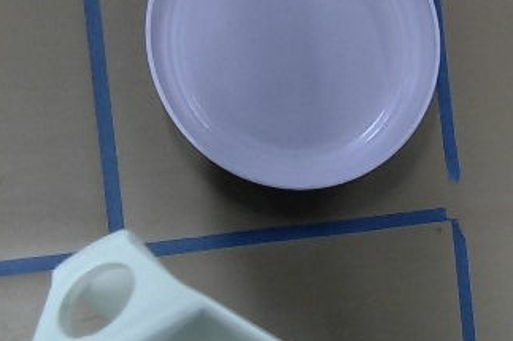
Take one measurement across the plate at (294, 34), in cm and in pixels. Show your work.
Physical span: about 19.7 cm
Opposite edges: (146, 38), (439, 38)
Apparent span = 439 - 146 = 293 px
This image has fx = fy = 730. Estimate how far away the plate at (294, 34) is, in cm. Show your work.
Distance = focal length * physical span / apparent span = 730 * 19.7 / 293 = 49.1 cm
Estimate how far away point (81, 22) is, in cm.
48.3
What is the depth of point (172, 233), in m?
0.49
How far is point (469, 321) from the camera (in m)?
0.54
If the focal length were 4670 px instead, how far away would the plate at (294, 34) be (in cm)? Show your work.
Distance = focal length * physical span / apparent span = 4670 * 19.7 / 293 = 314.0 cm
